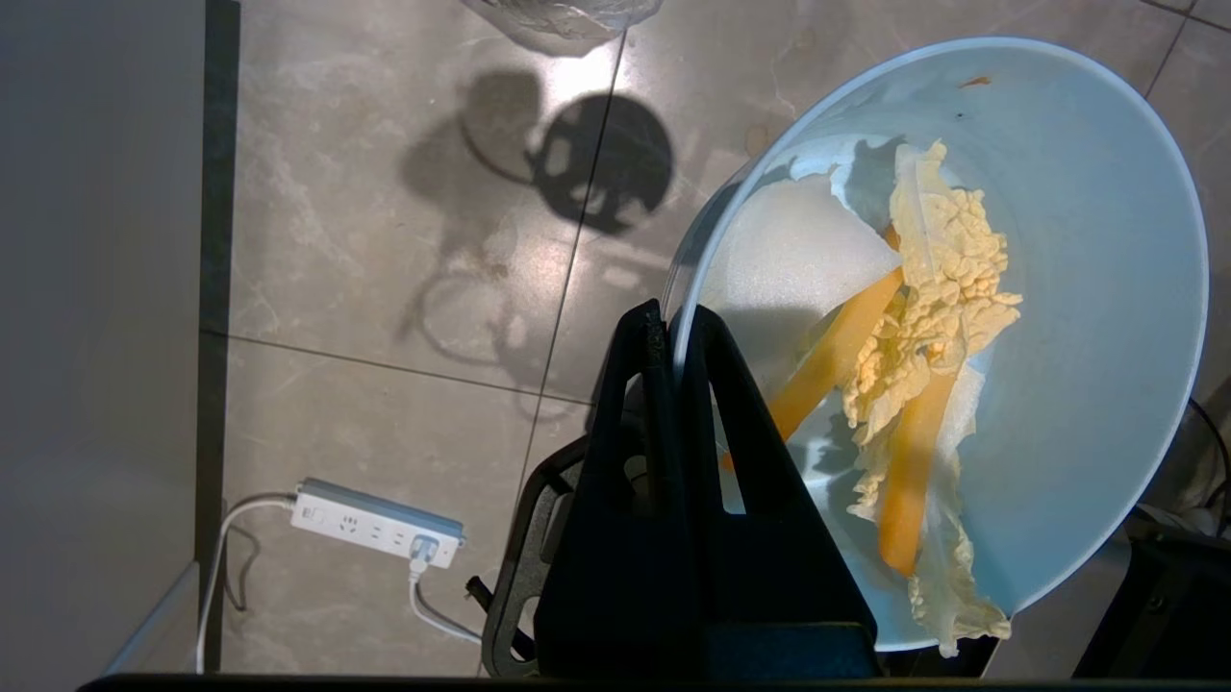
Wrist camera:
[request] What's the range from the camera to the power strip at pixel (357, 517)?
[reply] 81.7 centimetres
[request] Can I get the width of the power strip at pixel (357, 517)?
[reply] 6.6 centimetres
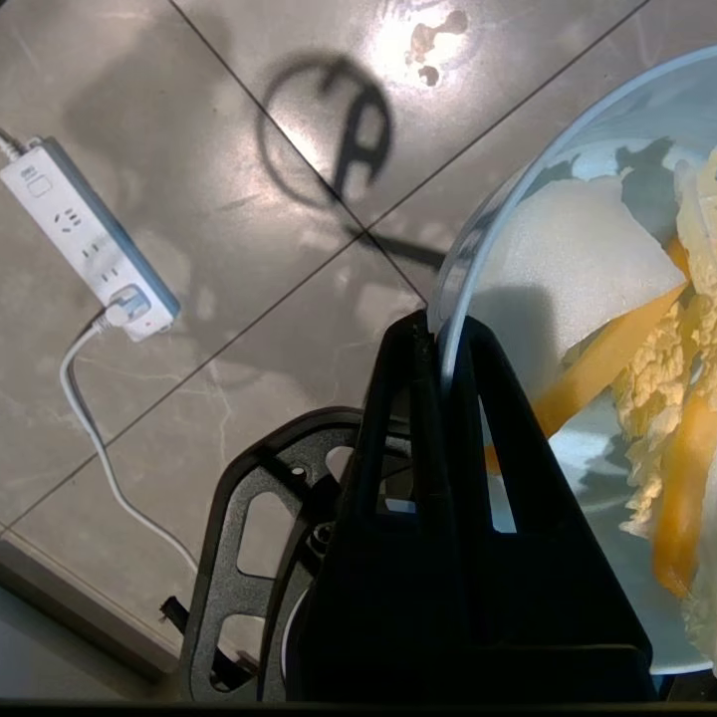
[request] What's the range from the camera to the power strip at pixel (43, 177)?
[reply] 63.9 centimetres
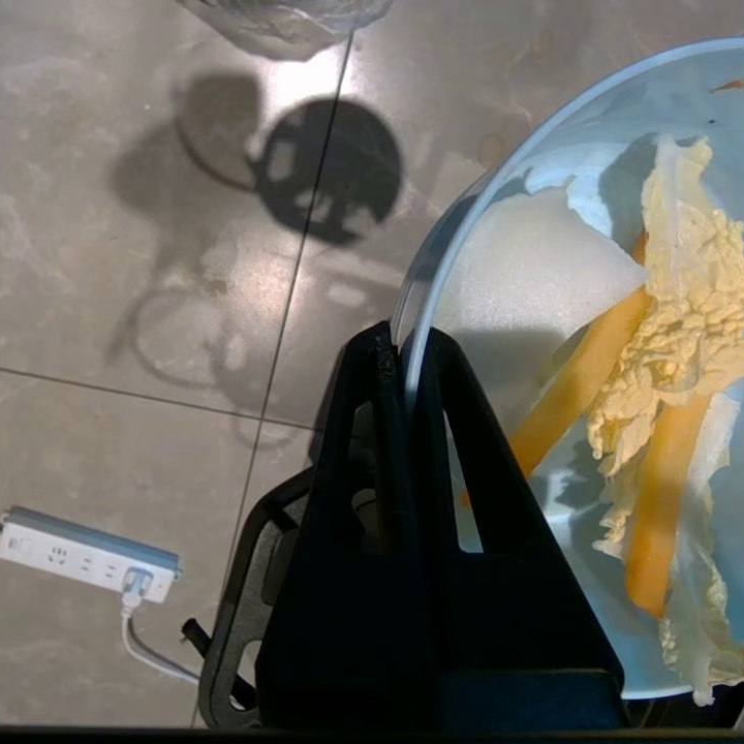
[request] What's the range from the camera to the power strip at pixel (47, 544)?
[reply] 82.4 centimetres
